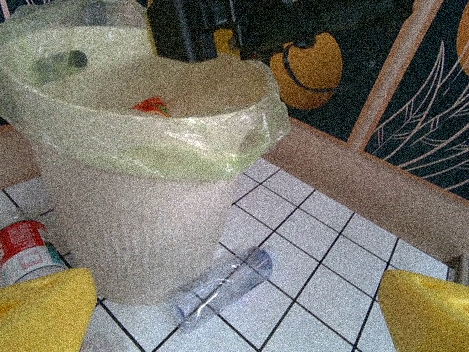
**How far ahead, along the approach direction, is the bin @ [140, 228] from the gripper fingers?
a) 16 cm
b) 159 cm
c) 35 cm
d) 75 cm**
a

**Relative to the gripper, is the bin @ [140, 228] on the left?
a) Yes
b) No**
a

